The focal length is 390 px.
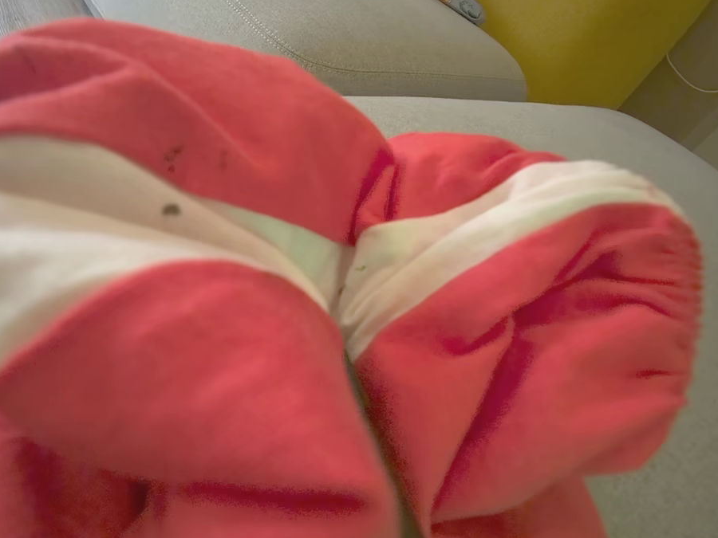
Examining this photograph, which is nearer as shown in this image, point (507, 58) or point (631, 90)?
point (507, 58)

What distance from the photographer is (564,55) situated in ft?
2.473

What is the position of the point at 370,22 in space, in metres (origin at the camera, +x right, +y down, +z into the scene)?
(0.015, -0.330, 0.537)

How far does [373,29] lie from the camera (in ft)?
1.731

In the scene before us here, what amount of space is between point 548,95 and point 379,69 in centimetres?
43.7

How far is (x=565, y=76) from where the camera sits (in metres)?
0.771

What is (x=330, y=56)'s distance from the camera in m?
0.471

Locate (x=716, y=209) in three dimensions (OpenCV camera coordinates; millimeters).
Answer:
(361, -61, 444)

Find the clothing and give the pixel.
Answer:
(241, 368)

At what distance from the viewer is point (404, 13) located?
0.605 m

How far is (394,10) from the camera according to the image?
593 millimetres

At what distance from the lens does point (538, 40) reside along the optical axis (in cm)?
76.4

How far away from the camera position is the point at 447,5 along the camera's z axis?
0.720m

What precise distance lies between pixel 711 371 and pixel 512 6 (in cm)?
78.1

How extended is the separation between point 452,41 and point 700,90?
0.619 m

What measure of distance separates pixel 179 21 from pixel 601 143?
59.9 centimetres
